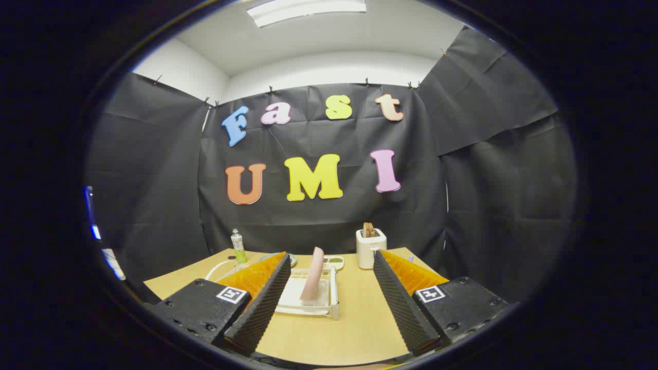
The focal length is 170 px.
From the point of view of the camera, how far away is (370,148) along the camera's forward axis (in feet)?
3.297

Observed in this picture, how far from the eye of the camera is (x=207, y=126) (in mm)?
989

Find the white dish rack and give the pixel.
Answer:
(329,300)

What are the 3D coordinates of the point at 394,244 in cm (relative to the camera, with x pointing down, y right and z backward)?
(39.8, 38.1, -94.7)

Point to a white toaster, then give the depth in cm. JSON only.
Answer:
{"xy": [371, 247], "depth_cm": 62.6}

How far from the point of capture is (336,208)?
969mm

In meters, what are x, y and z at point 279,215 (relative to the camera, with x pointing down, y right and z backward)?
(0.183, -0.332, -0.965)

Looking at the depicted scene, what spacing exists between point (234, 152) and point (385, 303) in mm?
1275

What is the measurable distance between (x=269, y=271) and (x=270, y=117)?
120.5cm

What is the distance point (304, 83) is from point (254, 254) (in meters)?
1.501

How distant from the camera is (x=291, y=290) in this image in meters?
0.449

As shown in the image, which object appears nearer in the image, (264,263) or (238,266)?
(264,263)

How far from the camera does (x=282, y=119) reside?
1.021m

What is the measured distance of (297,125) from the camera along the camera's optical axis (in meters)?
1.018

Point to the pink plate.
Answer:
(312, 280)

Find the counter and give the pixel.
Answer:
(360, 334)

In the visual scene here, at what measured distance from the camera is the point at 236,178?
0.981 m

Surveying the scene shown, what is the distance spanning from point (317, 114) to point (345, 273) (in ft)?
3.577

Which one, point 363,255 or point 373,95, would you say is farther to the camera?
point 373,95

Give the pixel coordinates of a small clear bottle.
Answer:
(238, 246)

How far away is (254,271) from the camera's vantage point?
0.098 metres
